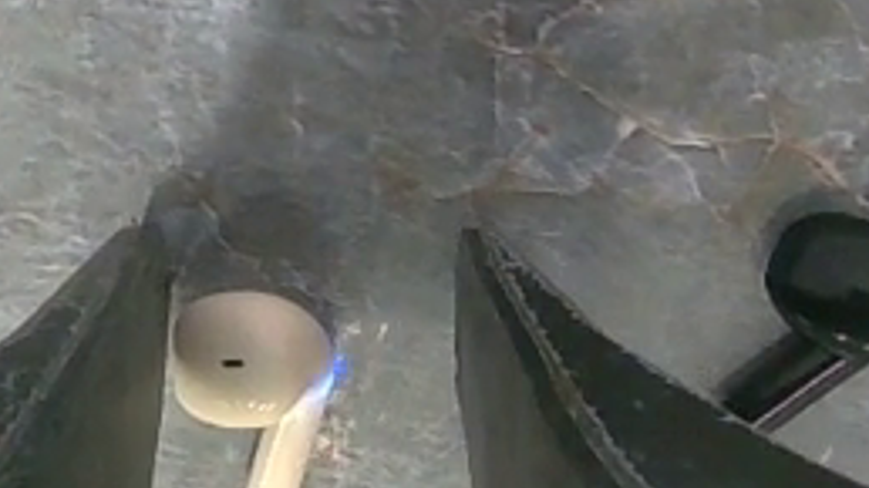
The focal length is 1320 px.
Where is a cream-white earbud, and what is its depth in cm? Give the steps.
Pixel: (247, 348)
Edge pixels: (186, 407), (321, 407)
Size in the image = 321 − 186 = 135 px
True size ≈ 1.6 cm
Depth = focal length × true size / size in the image = 1320 × 1.6 / 135 = 15.6 cm
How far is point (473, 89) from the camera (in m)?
0.146
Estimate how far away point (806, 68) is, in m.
0.144
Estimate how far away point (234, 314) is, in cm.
15.2
